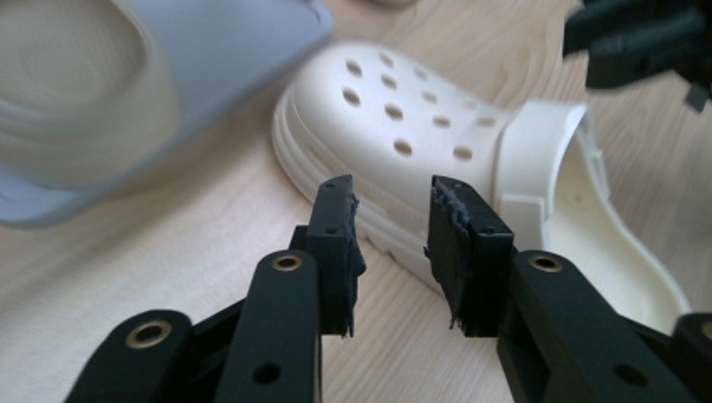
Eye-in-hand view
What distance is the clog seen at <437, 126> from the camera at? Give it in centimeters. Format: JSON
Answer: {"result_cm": 18}
